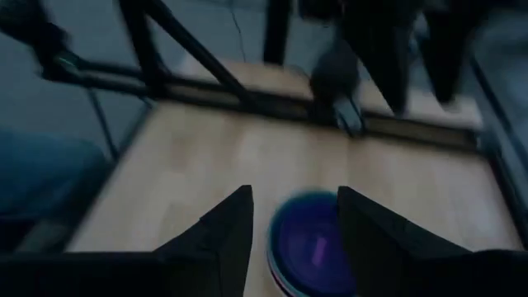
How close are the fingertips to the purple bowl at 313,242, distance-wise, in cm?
29.5cm, roughly.
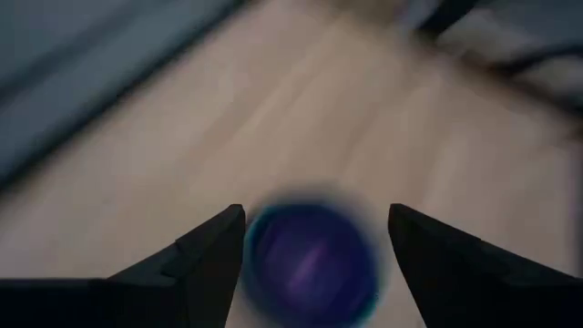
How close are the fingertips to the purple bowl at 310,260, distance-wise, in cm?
22.7cm, roughly.
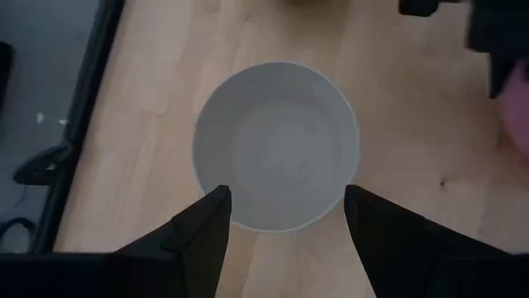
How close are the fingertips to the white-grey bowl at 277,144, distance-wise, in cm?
21.4cm, roughly.
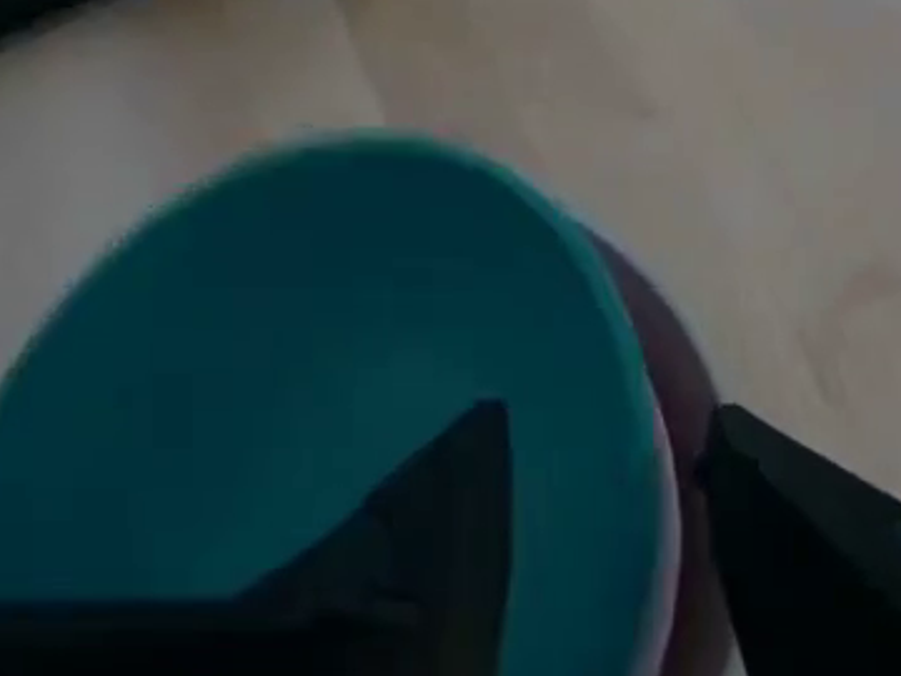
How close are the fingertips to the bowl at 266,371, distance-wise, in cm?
12.1cm, roughly.
